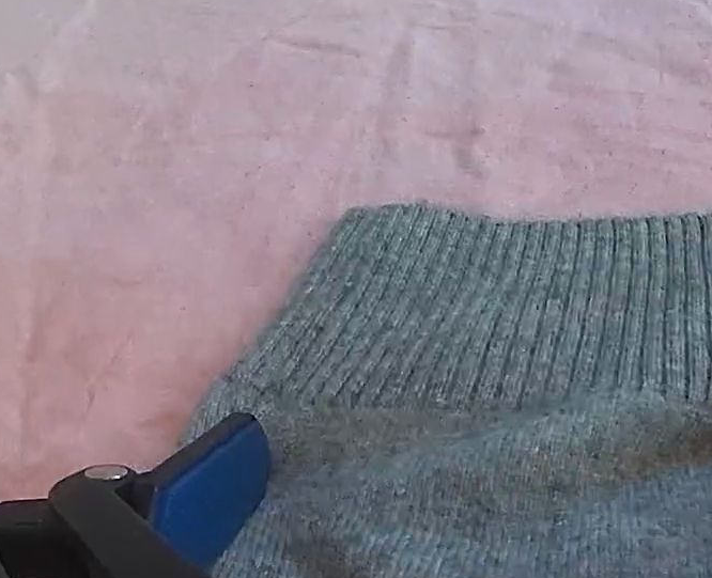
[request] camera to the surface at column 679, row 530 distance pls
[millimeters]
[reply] 112
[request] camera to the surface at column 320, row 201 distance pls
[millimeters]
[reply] 212
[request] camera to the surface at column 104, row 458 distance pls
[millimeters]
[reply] 158
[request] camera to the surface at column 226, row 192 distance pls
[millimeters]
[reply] 220
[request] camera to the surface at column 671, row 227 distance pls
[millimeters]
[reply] 163
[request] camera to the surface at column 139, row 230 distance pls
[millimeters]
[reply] 212
